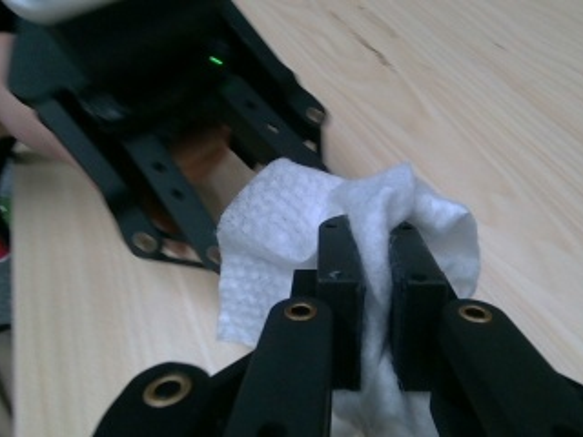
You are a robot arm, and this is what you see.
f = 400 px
Tell me the distance between the camera and point (x=19, y=403).
Options: 18 cm | 160 cm | 37 cm | 77 cm
18 cm
Estimate the distance from the camera to the crumpled white wipe at (x=285, y=226).
Options: 21 cm | 10 cm | 29 cm | 14 cm
10 cm
Which is nearer in depth, point (x=108, y=55) or point (x=84, y=215)?
Options: point (x=108, y=55) | point (x=84, y=215)
point (x=108, y=55)
Work out how far the crumpled white wipe at (x=285, y=226) is from point (x=71, y=26).
Options: 5 cm | 10 cm | 7 cm | 15 cm
7 cm
What's the z-distance of point (x=463, y=217) from the camera?
Options: 10 cm | 15 cm
10 cm
Could you figure out which of point (x=71, y=26) and point (x=396, y=126) is farther away?
Options: point (x=71, y=26) | point (x=396, y=126)
point (x=396, y=126)
